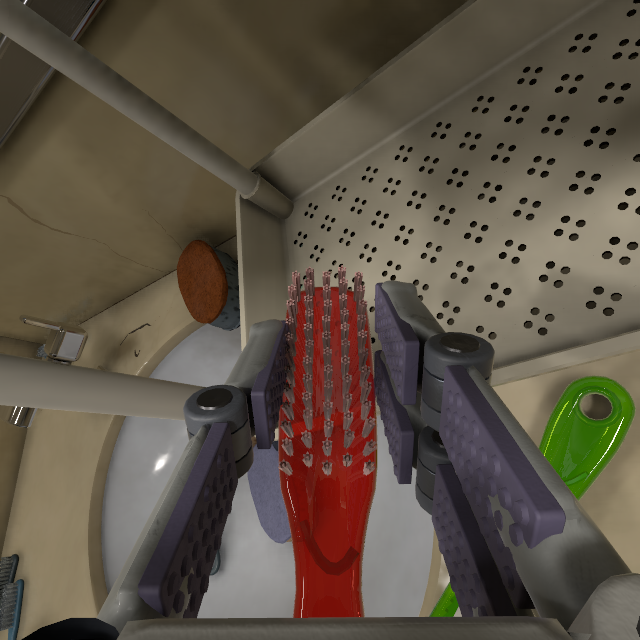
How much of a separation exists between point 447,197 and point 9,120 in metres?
0.326

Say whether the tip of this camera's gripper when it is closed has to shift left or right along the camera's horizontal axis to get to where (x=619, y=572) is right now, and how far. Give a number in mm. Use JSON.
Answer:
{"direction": "right", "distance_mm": 30}

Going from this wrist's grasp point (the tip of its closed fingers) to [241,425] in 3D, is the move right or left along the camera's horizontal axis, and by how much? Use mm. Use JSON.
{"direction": "left", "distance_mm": 23}

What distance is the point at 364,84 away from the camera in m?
0.254

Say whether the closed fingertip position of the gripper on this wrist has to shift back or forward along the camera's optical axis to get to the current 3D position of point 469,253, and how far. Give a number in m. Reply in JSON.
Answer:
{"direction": "forward", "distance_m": 0.095}

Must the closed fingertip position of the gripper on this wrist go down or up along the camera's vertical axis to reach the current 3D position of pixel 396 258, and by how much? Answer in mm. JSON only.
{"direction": "up", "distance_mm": 54}

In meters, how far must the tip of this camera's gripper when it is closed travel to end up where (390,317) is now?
0.028

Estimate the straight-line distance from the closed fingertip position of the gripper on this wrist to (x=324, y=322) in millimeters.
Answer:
18

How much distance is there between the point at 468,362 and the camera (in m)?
0.083

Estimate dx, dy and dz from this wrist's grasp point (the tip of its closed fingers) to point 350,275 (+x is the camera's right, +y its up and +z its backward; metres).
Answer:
(0.017, 0.045, -0.143)

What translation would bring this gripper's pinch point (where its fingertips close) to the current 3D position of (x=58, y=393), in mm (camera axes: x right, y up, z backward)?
(-98, -12, -13)

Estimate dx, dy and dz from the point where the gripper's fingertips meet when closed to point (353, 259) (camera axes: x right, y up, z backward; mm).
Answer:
(19, 56, -146)

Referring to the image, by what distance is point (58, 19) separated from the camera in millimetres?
239

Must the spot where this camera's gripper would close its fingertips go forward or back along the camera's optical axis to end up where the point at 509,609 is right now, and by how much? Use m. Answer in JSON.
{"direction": "back", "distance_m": 0.067}

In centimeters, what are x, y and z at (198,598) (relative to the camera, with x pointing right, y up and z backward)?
(-2.0, -4.7, -6.7)

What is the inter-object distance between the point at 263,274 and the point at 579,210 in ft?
0.641

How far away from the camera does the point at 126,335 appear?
0.581 m

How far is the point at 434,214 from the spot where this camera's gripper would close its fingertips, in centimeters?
15.5

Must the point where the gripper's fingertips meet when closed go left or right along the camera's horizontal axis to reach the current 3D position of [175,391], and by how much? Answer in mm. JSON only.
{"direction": "left", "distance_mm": 69}

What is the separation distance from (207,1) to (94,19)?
0.073 meters
